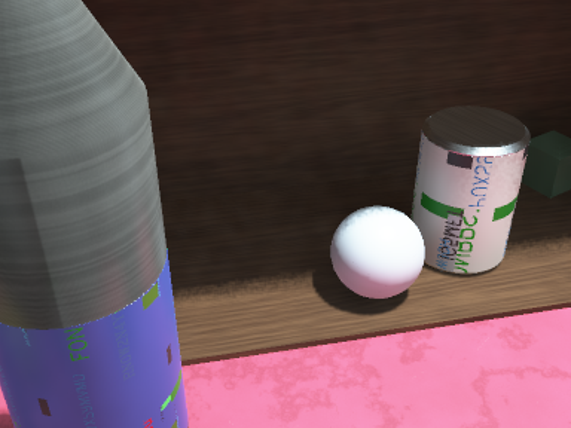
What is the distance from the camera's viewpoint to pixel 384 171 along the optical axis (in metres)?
0.649

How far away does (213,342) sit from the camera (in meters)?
0.466

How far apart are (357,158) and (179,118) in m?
0.172

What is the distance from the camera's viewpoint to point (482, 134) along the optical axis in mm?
481

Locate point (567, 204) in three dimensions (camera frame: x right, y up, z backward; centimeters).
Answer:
(24.5, 0.8, -60.8)

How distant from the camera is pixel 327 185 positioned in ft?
2.086

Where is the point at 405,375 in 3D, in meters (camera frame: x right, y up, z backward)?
(0.078, -0.106, -0.450)

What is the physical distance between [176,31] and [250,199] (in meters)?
0.165

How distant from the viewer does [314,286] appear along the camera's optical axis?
51.6 cm

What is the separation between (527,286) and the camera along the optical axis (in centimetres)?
51.7

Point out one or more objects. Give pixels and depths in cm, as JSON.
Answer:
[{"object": "ball", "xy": [378, 251], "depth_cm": 46.3}, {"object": "block", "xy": [555, 164], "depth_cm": 59.9}, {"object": "bottle", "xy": [55, 219], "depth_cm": 23.6}, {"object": "can", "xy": [467, 186], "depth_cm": 47.9}]

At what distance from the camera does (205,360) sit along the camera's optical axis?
1.496 feet

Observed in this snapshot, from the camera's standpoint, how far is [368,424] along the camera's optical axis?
1.368 feet

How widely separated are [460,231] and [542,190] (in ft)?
0.529
